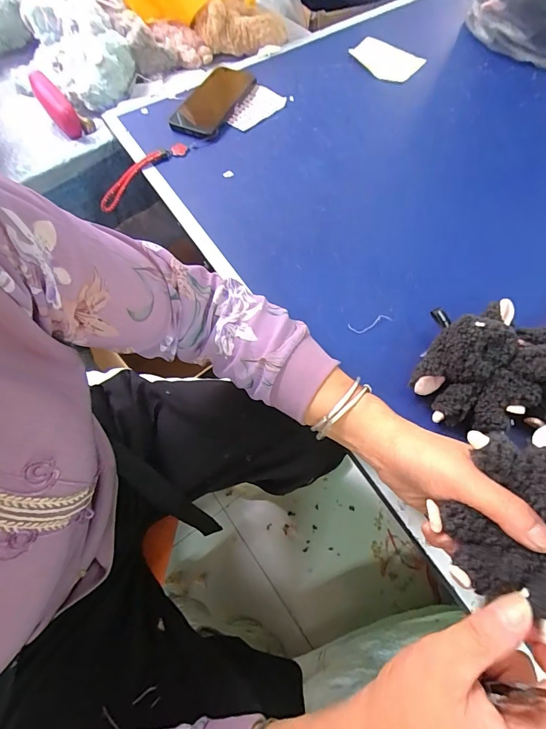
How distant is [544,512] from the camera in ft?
0.759

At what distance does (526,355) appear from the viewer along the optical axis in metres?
0.344

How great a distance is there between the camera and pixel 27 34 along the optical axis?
0.683 metres

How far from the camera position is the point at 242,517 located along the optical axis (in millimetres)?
840

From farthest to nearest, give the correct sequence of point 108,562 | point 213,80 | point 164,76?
1. point 213,80
2. point 164,76
3. point 108,562

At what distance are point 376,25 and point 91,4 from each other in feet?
1.582

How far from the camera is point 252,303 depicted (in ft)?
1.210

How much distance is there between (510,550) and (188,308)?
30.6cm

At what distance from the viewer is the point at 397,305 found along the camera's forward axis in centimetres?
43.5

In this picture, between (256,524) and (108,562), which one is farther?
(256,524)

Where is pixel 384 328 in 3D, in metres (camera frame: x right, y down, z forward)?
(0.125, -0.041, 0.424)

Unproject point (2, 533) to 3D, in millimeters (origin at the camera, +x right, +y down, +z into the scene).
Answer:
(-180, 112, 250)

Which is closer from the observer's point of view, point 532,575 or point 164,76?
point 532,575

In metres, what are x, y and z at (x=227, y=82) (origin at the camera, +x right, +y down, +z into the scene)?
(-0.087, -0.543, 0.726)

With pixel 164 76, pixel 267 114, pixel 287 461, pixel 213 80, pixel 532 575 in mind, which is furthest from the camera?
pixel 213 80

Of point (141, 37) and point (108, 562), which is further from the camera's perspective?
point (141, 37)

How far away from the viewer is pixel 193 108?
31.33 inches

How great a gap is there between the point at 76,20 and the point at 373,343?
0.724 metres

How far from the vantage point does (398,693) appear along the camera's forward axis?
0.213 metres

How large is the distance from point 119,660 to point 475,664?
354mm

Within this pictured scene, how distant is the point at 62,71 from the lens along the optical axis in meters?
0.623

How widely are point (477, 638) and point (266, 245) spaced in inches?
16.77

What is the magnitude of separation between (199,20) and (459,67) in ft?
1.500
